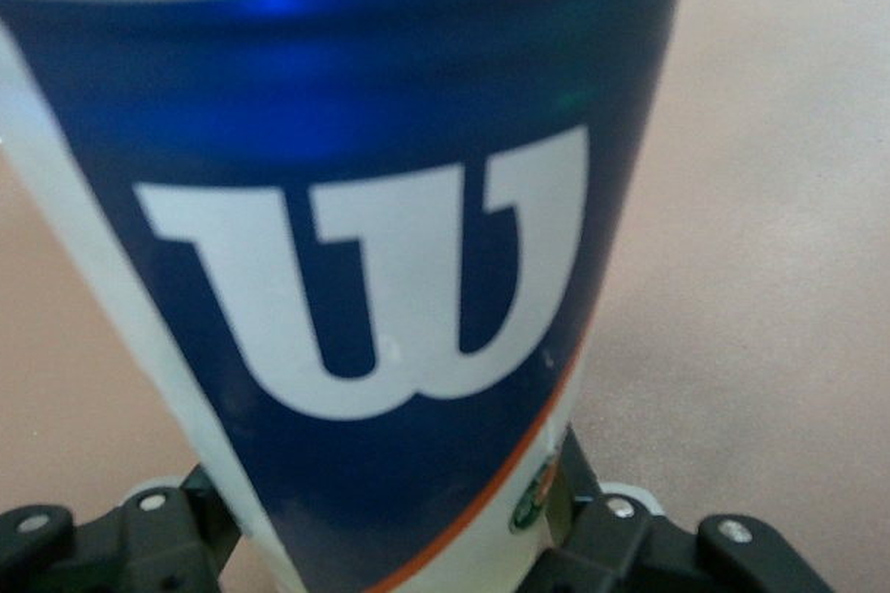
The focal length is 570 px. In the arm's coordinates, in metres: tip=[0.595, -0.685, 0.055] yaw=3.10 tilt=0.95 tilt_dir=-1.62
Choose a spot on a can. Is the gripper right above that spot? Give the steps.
Can: at (322, 132)
Spot straight below the gripper: (410, 541)
Offset right in the picture ≈ -0.003 m
Offset up in the picture ≈ -0.027 m (as if seen from straight overhead; perspective puts the point's pixel above the landing spot)
Picture right, in the arm's axes = (cos(yaw), sin(yaw)) = (cos(3.10), sin(3.10)) = (-0.999, 0.042)
Picture up, in the arm's axes = (-sin(yaw), cos(yaw)) = (-0.042, -0.999)
Move = offset right × picture right + offset up × picture up = -0.003 × (-0.999, 0.042) + (-0.027) × (-0.042, -0.999) = (0.004, 0.027) m
New position = tip + move = (0.595, -0.685) + (0.004, 0.027) = (0.599, -0.658) m
Length of the move = √(0.004² + 0.027²) = 0.027 m
Lined up (within 0.02 m)? 0.027 ≥ 0.02, so no
